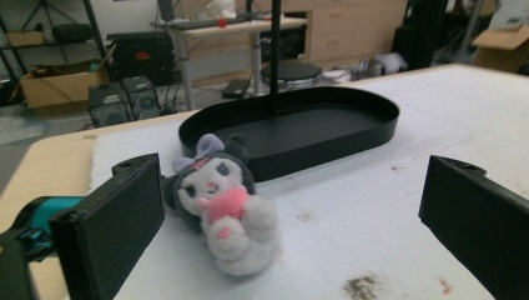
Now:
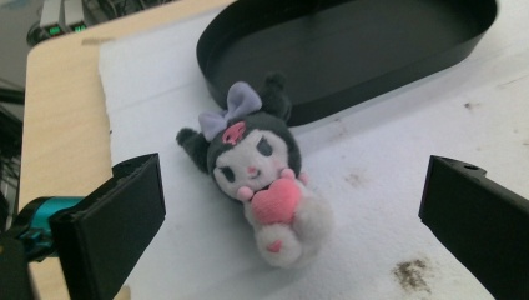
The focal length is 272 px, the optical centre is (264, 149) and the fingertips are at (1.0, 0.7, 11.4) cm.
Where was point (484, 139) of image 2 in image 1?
[410, 188]
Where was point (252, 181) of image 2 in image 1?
[210, 195]
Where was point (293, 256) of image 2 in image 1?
[241, 244]
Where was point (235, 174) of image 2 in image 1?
[196, 189]
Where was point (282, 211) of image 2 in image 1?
[233, 205]
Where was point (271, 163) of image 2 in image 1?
[227, 180]
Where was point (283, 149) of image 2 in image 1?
[238, 172]
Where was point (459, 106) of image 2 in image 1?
[388, 169]
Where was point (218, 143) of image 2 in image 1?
[185, 170]
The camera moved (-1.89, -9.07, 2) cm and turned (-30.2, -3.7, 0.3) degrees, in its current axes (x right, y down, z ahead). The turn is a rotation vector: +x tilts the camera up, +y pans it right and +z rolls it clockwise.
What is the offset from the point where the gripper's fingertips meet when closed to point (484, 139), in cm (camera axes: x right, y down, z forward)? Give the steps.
Match in image 1: (410, 188)
Lens distortion: small
Without the rotation = (410, 188) rotated by (30.2, 3.7, -0.3) degrees = (445, 36)
Parallax in y = 36 − 139 = -103 px
Pixels from centre = 36 − 149 = -113 px
Depth = (focal length × move down − pixels from centre × move ahead) ÷ parallax = (272 × (-9.07) − (-113) × 2) ÷ (-103) = (-2467.04 − (-226)) ÷ (-103) = -2241.04 ÷ (-103) = 21.8 cm
Right of the camera ≈ 17.9 cm
Down from the camera ≈ -0.8 cm
From the fingertips = (right, down, depth) − fingertips = (17.9, -0.8, 21.8) − (1.0, 0.7, 11.4) = (16.9, -1.5, 10.4) cm
Would closing now pinch that exact spot? no
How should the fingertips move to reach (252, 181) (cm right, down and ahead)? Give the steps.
Match in image 1: (210, 195)
Lens distortion: small
Without the rotation = (210, 195) rotated by (30.2, 3.7, -0.3) degrees = (226, 47)
Parallax in y = 47 − 181 = -134 px
Pixels from centre = 47 − 149 = -102 px
Depth = (focal length × move down − pixels from centre × move ahead) ÷ parallax = (272 × (-9.07) − (-102) × 2) ÷ (-134) = (-2467.04 − (-204)) ÷ (-134) = -2263.04 ÷ (-134) = 16.9 cm
Right of the camera = (x − centre x) × depth ÷ focal length = (252 − 264) × 16.9 ÷ 272 = -0.7 cm
Down from the camera = (y − centre y) × depth ÷ focal length = (181 − 149) × 16.9 ÷ 272 = 2.0 cm
From the fingertips = (right, down, depth) − fingertips = (-0.7, 2.0, 16.9) − (1.0, 0.7, 11.4) = (-1.7, 1.3, 5.5) cm
Would closing now pinch that exact spot? no
